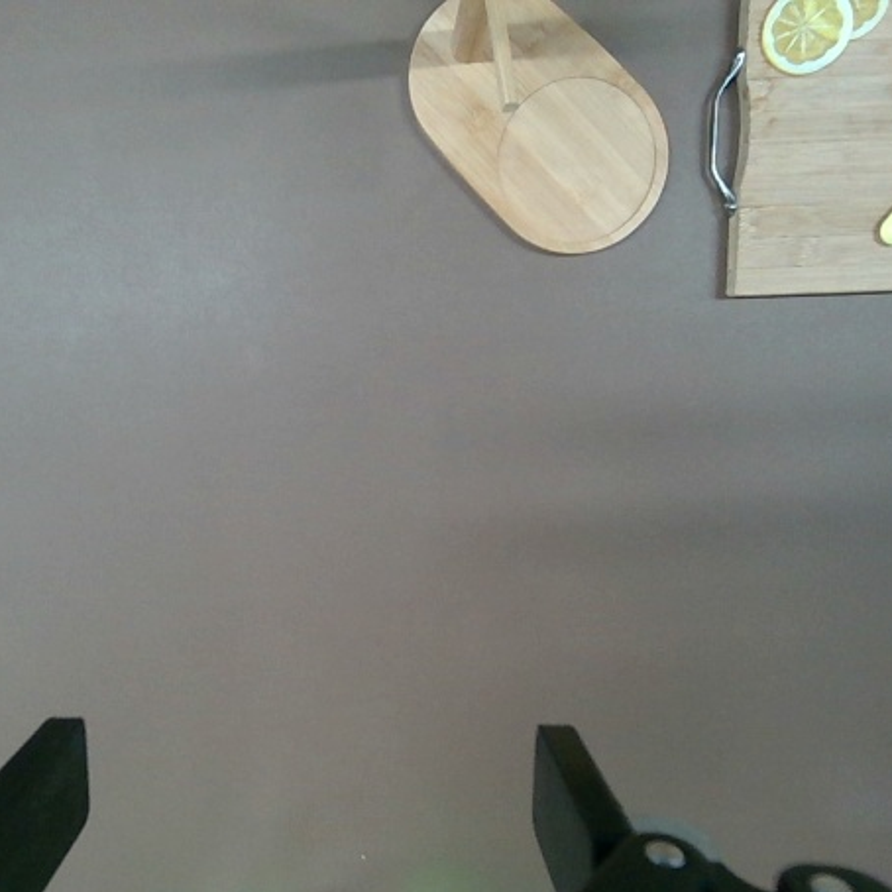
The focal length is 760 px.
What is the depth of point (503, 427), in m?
0.619
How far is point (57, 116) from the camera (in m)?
0.585
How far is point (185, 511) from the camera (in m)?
0.638
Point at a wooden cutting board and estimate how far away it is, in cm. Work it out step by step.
Pixel: (839, 138)
Opposite edges: (854, 40), (854, 291)
Span in the image = 291 - 40 = 251 px
Actual span ≈ 17.7 cm
Depth = focal length × actual span / span in the image = 760 × 17.7 / 251 = 53.6 cm
